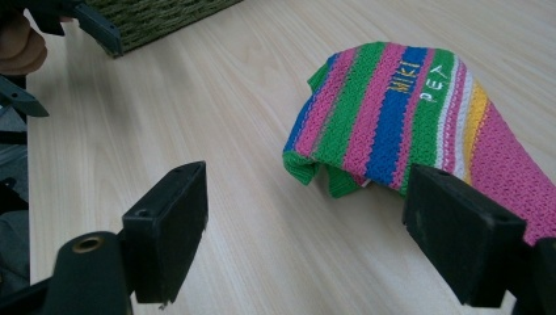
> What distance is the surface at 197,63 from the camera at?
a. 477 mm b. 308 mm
b. 308 mm
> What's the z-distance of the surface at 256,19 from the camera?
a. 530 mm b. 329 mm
b. 329 mm
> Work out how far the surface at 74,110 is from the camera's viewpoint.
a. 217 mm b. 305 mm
b. 305 mm
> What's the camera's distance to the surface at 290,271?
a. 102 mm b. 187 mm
b. 187 mm
